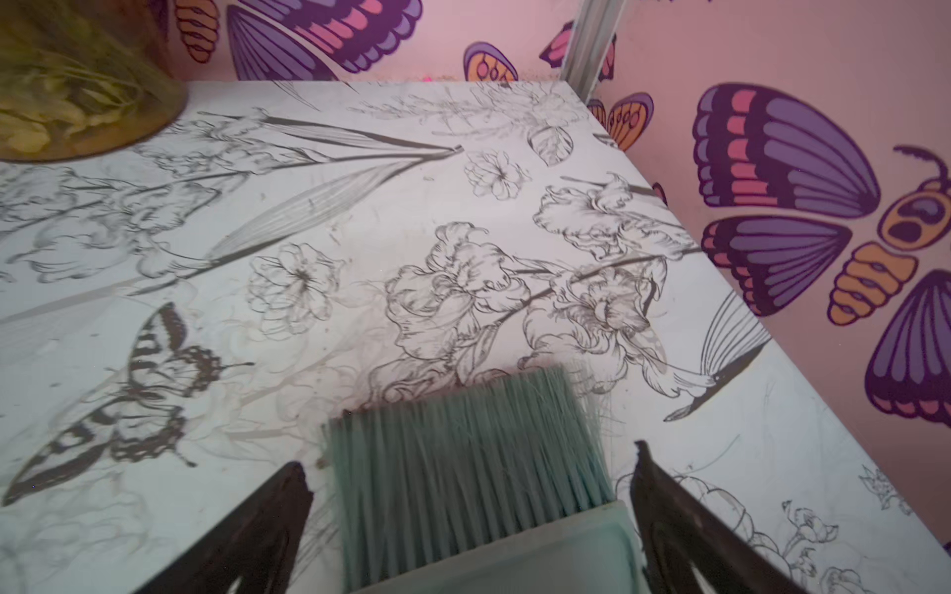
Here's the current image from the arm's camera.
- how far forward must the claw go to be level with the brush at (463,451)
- The brush at (463,451) is 1.7 in ahead.
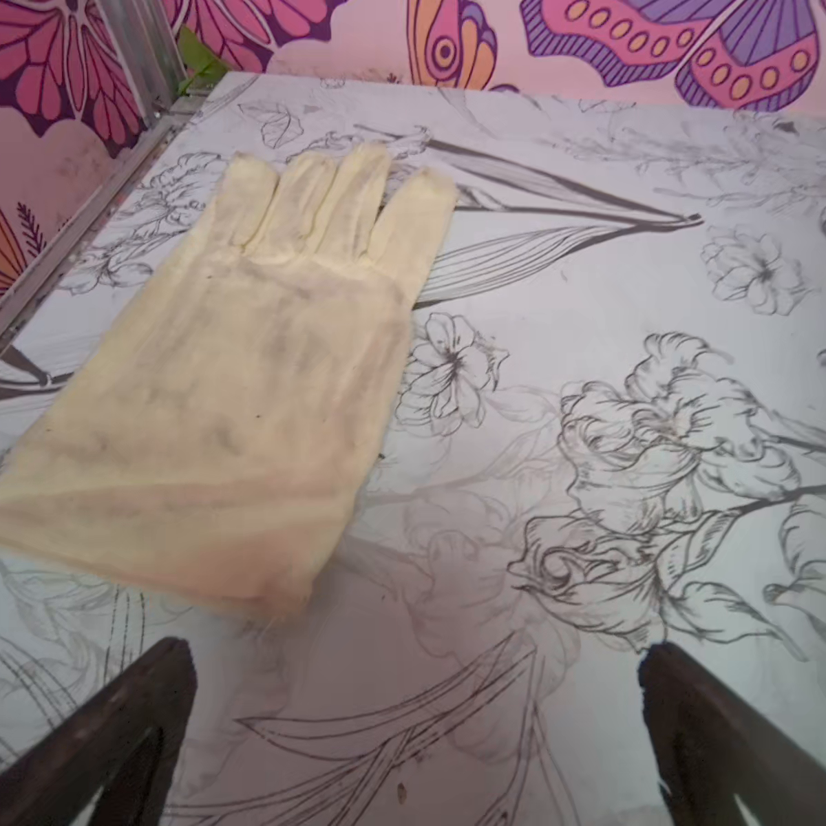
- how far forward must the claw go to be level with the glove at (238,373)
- The glove at (238,373) is 4.7 in ahead.
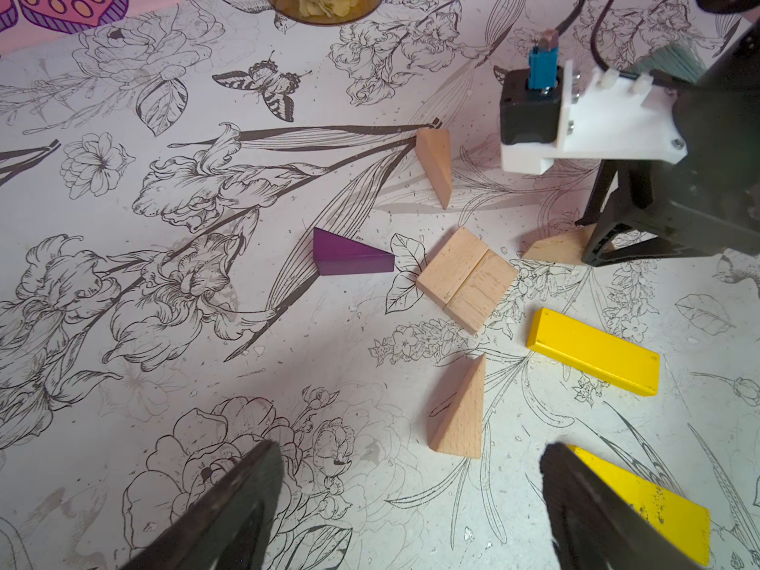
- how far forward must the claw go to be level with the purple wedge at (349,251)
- The purple wedge at (349,251) is 6.0 in ahead.
